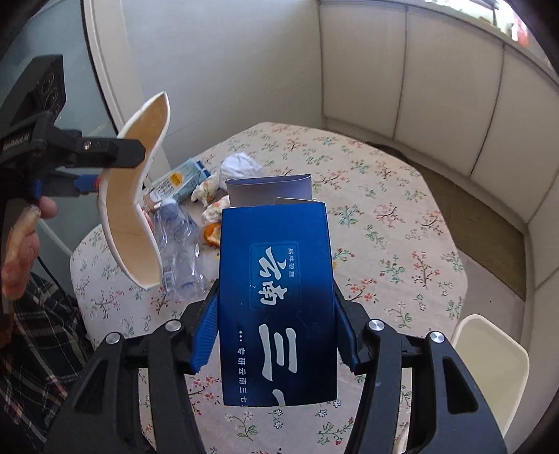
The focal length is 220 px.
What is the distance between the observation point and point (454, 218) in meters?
0.62

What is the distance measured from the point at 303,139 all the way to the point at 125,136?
417 mm

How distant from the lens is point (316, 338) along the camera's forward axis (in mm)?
87

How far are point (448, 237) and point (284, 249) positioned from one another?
13.36 inches

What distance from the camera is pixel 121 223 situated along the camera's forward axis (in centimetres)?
12.0

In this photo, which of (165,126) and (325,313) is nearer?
(325,313)

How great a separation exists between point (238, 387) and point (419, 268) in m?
0.28

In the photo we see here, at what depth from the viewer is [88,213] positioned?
0.39m

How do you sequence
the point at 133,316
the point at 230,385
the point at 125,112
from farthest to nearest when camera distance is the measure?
the point at 125,112 > the point at 133,316 > the point at 230,385

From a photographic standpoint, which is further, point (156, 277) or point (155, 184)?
point (155, 184)

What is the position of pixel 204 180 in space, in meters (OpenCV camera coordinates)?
(-0.135, -0.084, 0.368)

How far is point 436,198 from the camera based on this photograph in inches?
27.26

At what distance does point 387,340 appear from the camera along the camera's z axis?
64 mm

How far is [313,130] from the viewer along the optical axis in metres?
0.49

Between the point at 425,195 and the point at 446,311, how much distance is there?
0.23 metres

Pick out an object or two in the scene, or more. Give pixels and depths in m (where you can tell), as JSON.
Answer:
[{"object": "plaid sleeve", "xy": [44, 342]}, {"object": "cream chair", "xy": [490, 364]}, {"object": "table", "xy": [402, 215], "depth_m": 0.316}, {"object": "blue box", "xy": [278, 300], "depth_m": 0.095}, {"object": "cup", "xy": [135, 194], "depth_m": 0.117}]

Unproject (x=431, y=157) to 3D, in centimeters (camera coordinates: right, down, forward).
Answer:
(68.9, -31.5, 76.4)

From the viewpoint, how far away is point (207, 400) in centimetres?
16.8
